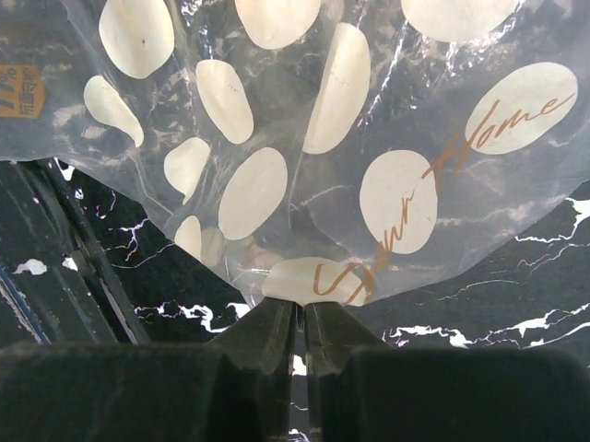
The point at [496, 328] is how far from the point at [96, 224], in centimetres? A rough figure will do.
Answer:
25
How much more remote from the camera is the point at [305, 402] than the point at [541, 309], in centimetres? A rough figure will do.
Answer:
6
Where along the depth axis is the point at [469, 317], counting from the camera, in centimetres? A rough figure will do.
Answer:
22
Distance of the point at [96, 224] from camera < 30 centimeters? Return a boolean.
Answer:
true
